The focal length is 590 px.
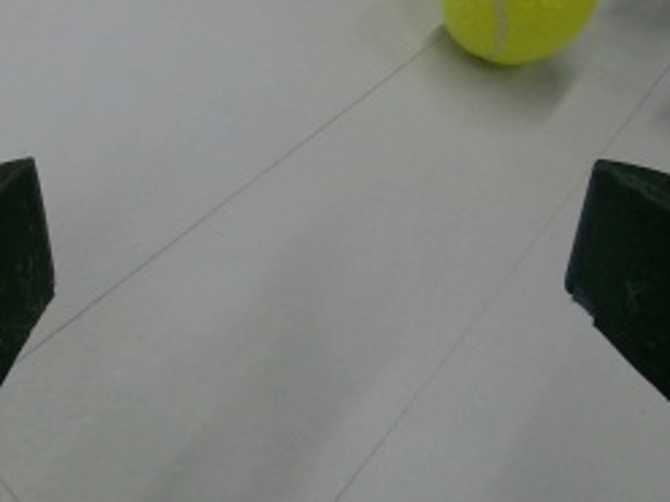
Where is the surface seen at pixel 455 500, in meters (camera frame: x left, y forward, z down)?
(-0.033, 0.167, 0.069)

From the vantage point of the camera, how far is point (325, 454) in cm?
16.6

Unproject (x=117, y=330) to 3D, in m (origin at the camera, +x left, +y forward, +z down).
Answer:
(0.066, 0.172, 0.024)

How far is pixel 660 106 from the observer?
0.967 ft

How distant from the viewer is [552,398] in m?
0.192

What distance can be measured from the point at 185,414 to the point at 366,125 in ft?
0.459

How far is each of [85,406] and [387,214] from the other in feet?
0.403

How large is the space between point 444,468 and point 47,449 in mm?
110

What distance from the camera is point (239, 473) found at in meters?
0.157

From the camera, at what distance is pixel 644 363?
0.087 metres

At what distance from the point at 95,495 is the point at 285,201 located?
0.114 metres

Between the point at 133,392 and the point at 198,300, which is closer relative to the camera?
the point at 133,392

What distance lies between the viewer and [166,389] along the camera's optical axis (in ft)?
0.543

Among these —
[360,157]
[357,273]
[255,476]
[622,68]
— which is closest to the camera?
[255,476]

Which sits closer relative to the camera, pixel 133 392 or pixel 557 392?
pixel 133 392

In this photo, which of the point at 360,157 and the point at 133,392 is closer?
the point at 133,392

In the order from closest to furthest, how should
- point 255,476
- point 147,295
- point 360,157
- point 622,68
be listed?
1. point 255,476
2. point 147,295
3. point 360,157
4. point 622,68

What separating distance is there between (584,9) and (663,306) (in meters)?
0.208

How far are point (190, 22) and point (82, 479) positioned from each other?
0.201 m

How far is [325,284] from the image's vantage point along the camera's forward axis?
0.198 m

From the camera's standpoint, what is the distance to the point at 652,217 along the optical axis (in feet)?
0.274

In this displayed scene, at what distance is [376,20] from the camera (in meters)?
0.291

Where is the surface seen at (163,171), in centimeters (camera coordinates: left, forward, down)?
(6.3, 21.0, -2.9)
